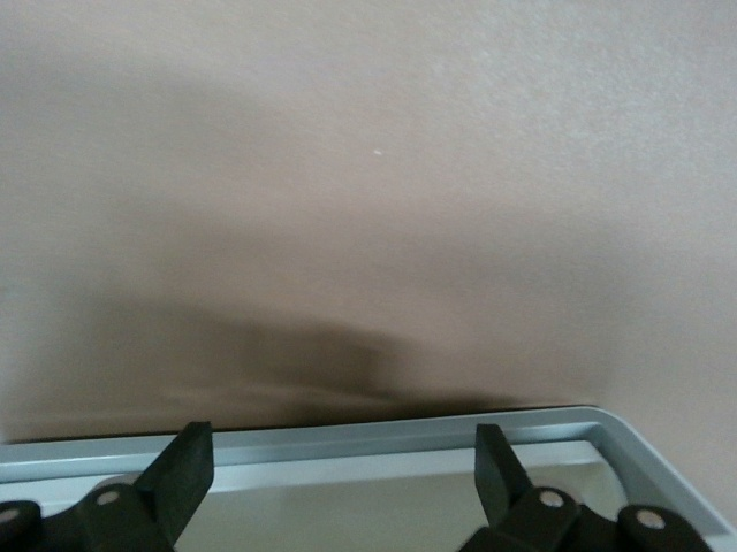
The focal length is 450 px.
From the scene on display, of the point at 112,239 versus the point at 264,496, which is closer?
the point at 112,239

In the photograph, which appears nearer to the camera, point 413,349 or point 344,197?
point 344,197

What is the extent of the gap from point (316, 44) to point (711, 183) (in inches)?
6.12

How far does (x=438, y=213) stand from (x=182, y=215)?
9.1 cm

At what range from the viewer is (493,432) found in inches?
5.59

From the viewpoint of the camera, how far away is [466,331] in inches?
7.34

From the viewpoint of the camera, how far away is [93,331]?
0.560 ft

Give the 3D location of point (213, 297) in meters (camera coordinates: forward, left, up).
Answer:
(0.170, 0.060, -0.006)

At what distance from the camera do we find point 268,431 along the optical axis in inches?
7.53

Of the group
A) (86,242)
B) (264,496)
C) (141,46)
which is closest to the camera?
(141,46)

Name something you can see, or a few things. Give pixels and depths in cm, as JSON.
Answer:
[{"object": "shallow white drawer", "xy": [347, 442], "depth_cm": 18.8}]

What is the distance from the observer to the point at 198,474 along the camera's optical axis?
0.455 feet

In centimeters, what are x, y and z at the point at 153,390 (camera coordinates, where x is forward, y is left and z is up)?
(18.4, 9.0, -4.5)

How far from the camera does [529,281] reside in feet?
0.590

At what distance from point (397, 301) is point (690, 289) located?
0.126 metres

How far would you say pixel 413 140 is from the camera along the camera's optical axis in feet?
0.505

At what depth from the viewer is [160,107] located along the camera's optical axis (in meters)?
0.142

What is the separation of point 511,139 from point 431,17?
0.048 meters
